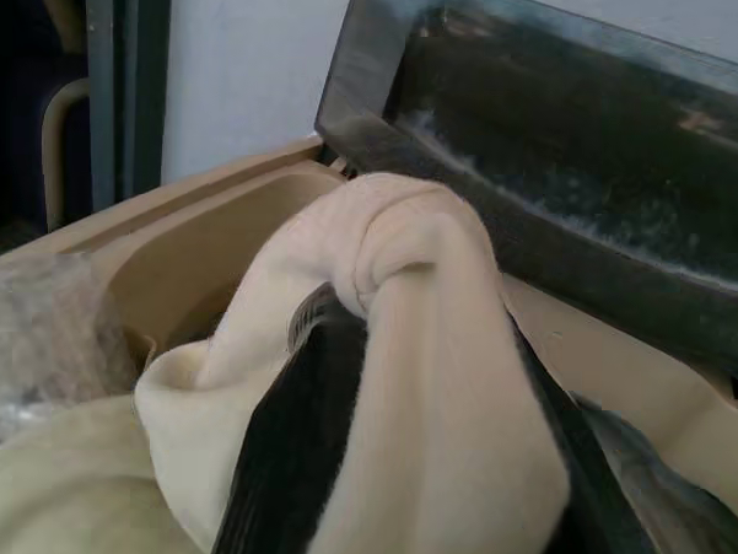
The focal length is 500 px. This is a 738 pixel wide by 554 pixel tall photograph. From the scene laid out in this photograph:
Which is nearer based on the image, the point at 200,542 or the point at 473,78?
the point at 200,542

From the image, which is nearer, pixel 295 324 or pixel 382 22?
pixel 295 324

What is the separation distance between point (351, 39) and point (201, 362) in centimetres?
32.3

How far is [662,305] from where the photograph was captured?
0.33 m

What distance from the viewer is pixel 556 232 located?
34.5 cm

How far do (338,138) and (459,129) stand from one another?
9.9 centimetres

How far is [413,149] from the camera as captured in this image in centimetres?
37.6

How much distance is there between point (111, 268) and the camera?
258mm

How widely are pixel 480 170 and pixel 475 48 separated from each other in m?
0.08

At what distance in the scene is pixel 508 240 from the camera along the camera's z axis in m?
0.36

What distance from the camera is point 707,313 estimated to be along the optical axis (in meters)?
0.32

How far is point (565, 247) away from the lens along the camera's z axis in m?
0.34

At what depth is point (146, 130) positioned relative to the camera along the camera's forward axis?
28.80 inches

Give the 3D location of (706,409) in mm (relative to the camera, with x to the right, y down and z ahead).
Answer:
(233, 91, 345)

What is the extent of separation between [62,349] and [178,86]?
23.98 inches

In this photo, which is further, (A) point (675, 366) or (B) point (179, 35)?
(B) point (179, 35)

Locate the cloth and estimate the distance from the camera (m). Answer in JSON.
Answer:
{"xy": [429, 335], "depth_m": 0.062}

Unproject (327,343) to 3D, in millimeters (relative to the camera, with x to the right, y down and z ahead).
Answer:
(-5, 9, 66)
